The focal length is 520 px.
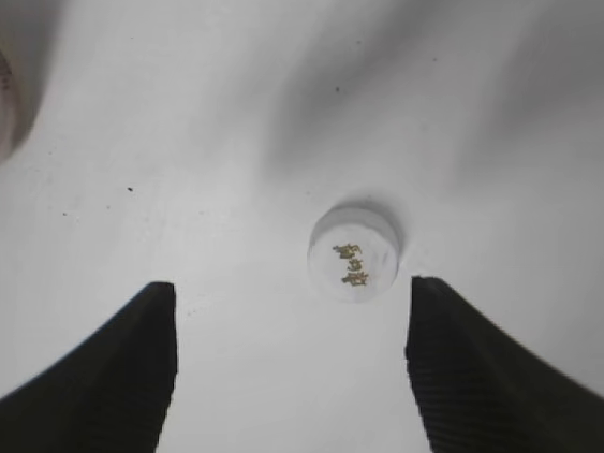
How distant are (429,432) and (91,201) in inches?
4.97

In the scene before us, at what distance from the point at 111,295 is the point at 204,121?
77mm

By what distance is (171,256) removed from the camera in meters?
0.180

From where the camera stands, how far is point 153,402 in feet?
0.344

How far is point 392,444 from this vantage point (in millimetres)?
201

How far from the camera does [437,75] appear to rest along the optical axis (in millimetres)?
141

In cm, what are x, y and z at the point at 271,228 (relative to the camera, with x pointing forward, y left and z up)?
(17.0, 1.0, -0.1)

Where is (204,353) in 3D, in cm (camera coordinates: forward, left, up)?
(19.7, 3.6, -4.7)

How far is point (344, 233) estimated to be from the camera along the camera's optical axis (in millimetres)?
156

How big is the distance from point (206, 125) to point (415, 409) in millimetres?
123

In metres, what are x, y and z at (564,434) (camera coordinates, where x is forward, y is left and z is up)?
(0.065, -0.032, -0.025)

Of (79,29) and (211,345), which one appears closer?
(79,29)

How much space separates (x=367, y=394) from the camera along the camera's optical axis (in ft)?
0.632

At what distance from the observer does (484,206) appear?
0.509 feet

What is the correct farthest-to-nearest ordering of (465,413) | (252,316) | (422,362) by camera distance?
(252,316) > (422,362) > (465,413)

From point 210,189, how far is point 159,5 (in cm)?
5.5

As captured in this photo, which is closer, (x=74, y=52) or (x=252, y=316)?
(x=74, y=52)

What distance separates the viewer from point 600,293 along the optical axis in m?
0.161

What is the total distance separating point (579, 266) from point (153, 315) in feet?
0.408

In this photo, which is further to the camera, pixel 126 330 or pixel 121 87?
pixel 121 87

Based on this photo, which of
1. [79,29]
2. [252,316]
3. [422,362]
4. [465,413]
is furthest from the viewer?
[252,316]

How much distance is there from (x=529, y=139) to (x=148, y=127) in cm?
11.0

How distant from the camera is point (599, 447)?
0.203ft
